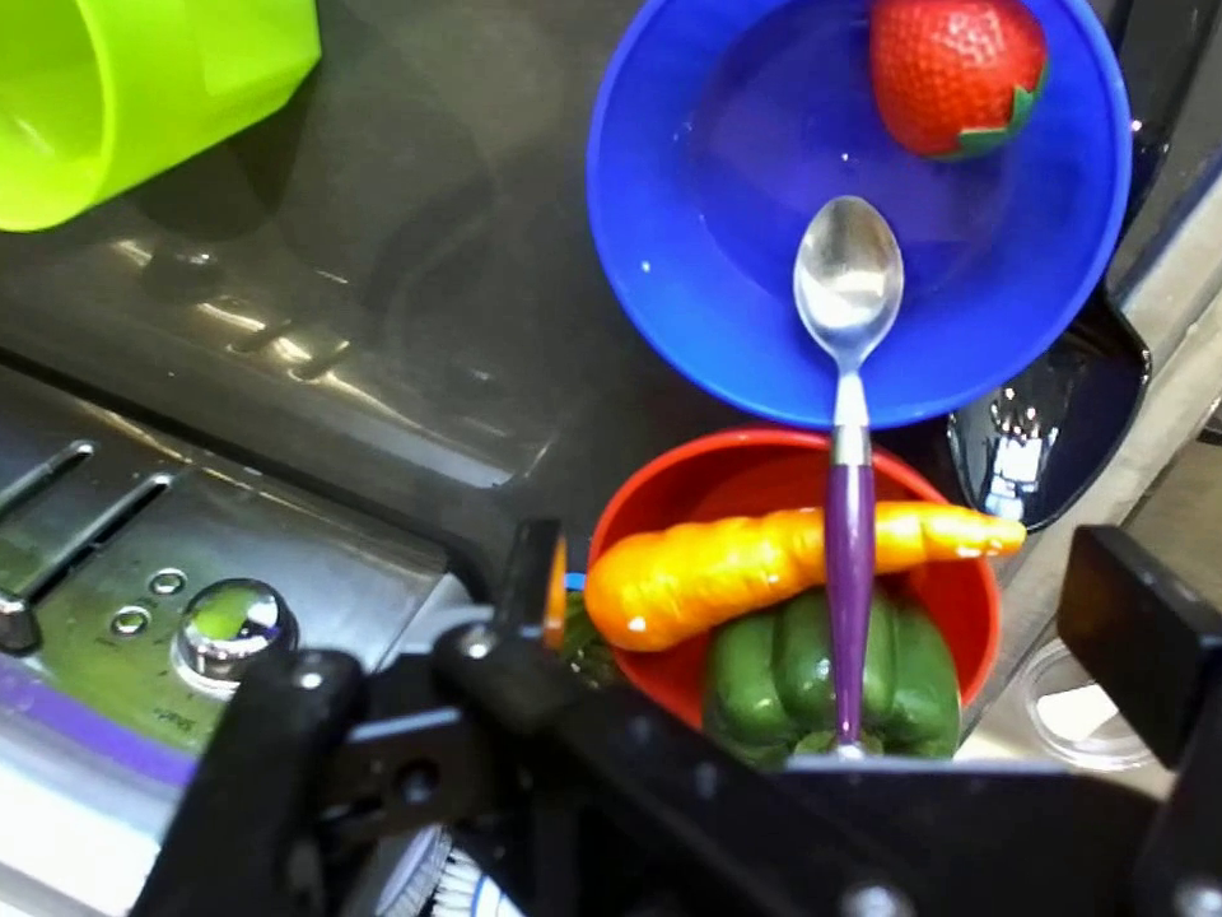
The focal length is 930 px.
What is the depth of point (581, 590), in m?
0.332
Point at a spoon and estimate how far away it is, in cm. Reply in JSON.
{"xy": [845, 269], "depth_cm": 28.8}
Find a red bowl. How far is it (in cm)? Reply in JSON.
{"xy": [744, 473], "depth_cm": 32.7}
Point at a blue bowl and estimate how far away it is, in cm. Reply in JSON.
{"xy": [738, 135], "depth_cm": 28.7}
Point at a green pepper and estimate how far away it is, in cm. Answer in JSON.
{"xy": [766, 696], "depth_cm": 29.3}
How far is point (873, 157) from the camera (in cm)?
28.2
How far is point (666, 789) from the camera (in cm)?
8.3
